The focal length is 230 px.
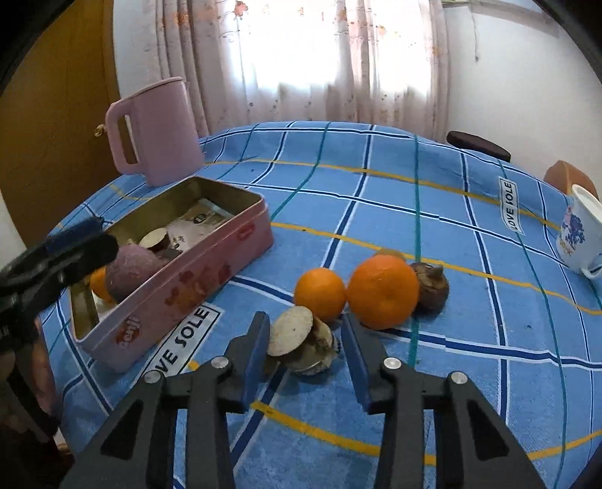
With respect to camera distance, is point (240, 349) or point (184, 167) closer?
point (240, 349)

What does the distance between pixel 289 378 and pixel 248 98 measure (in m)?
1.140

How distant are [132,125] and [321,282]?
0.472 m

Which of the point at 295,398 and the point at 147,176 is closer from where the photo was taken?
the point at 295,398

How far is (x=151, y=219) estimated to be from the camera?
241 mm

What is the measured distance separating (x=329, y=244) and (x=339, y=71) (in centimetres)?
134.2

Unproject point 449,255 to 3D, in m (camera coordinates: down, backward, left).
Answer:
(-0.003, -0.188, -0.139)

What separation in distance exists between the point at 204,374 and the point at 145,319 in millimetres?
105

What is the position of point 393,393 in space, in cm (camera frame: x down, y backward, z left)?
(4.4, -6.3, -3.0)

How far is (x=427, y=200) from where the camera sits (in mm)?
258

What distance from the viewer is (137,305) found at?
0.420ft

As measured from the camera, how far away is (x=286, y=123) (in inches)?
15.41

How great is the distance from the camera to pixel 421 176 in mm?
287

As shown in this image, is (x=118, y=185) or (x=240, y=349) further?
(x=118, y=185)

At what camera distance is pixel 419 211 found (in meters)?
0.242

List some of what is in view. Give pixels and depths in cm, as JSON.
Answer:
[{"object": "brown lumpy root", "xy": [431, 288], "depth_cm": 14.2}, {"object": "pink tin box", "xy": [181, 286], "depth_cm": 15.3}, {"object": "tabletop", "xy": [486, 370], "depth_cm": 10.5}]

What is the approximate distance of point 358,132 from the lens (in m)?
0.331

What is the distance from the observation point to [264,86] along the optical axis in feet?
2.914
